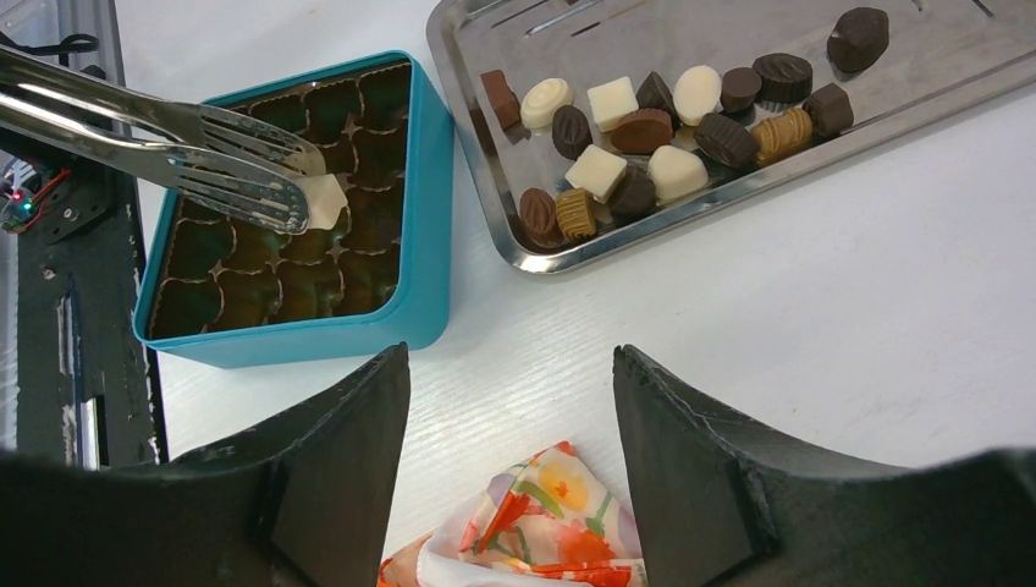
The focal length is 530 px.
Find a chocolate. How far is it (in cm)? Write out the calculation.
Location: (644, 129)
Opposite edges: (614, 146), (671, 118)
Size in pixels = √((671 − 614)² + (146 − 118)²) = 64 px
Real size ≈ 3.6 cm
Depth = focal length × real size ÷ size in pixels = 530 × 3.6 ÷ 64 = 29.8 cm
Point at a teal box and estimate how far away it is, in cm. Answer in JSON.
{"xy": [422, 208], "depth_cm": 30.1}
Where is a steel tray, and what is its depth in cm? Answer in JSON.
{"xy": [684, 37], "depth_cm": 34.7}
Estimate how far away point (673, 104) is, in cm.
31.9
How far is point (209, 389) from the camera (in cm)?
35.8
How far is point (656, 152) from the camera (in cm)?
30.6
